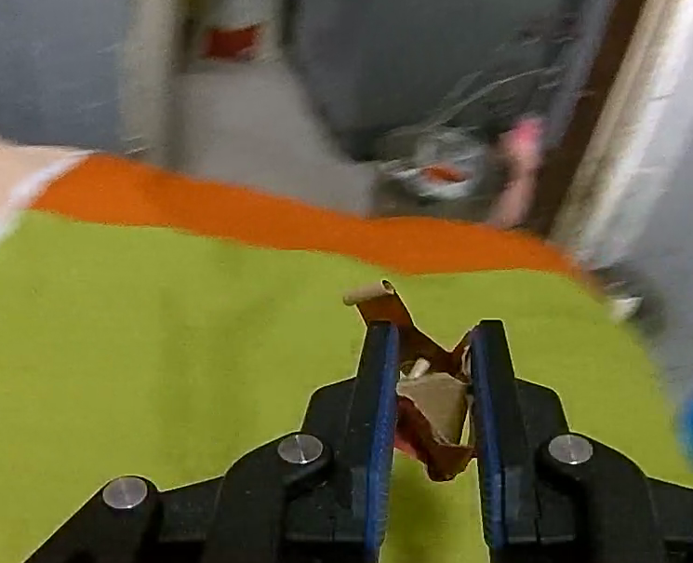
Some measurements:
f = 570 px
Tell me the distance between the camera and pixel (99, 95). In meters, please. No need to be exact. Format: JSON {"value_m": 0.59}
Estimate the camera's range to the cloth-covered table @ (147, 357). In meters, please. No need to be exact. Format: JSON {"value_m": 0.21}
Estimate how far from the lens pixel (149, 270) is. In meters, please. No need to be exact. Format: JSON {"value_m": 0.23}
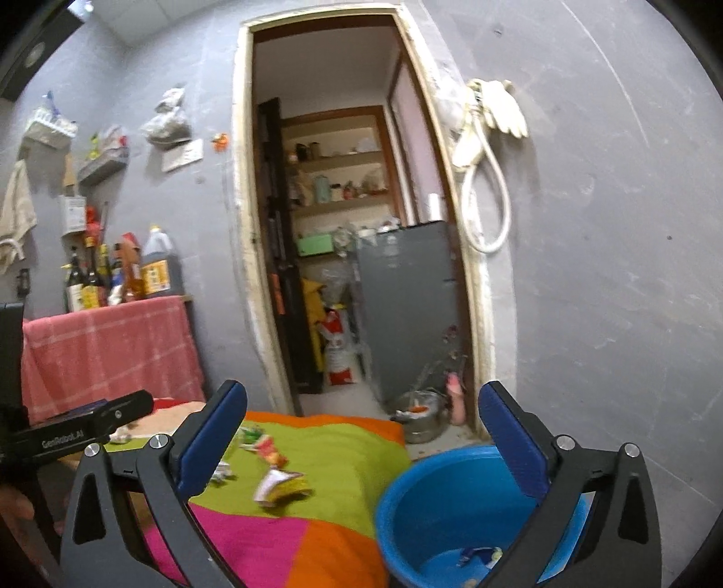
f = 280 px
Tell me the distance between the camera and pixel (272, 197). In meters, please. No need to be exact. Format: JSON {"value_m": 1.60}
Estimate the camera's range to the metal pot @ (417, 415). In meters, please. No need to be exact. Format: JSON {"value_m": 1.01}
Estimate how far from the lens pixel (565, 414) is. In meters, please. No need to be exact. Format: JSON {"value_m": 0.58}
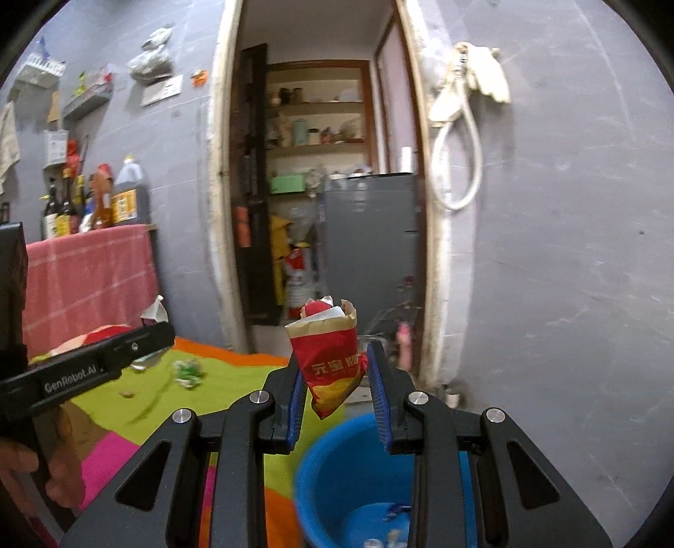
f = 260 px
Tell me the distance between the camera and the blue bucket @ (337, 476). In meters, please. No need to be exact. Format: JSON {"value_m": 0.30}
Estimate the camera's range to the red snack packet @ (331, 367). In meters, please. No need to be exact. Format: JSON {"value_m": 0.10}
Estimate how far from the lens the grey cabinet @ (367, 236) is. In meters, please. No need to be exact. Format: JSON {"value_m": 1.15}
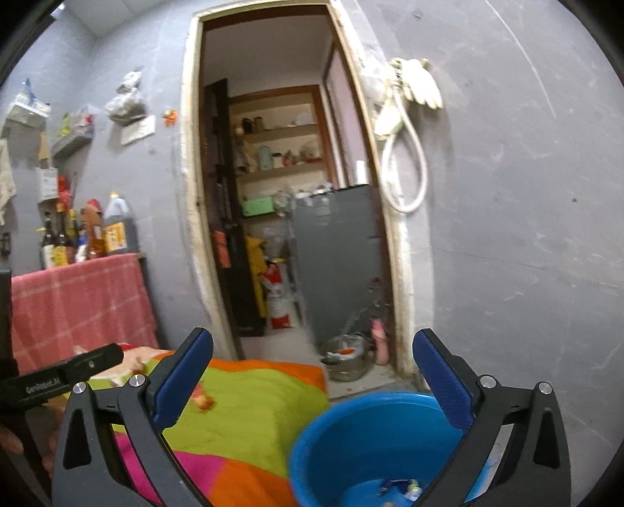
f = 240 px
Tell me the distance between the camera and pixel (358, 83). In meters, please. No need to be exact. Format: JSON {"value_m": 0.78}
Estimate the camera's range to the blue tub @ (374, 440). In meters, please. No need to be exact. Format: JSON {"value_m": 0.34}
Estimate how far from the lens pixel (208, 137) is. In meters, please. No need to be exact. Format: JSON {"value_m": 1.43}
